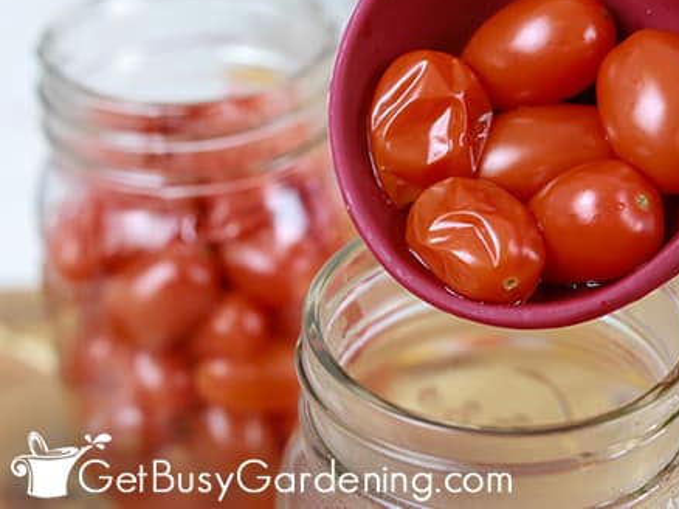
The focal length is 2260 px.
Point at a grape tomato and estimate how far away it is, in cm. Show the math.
Location: (427, 123)
Edge pixels: (399, 205), (450, 55)
Size in the image = √((450 − 399)² + (205 − 55)²) = 158 px
Physical size ≈ 2.9 cm
Depth = focal length × physical size ÷ size in the image = 2260 × 2.9 ÷ 158 = 41.5 cm
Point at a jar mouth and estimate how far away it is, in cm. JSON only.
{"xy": [654, 394], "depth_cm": 39.7}
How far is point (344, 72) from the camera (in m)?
0.411
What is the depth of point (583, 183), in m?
0.408
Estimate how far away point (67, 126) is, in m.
0.519
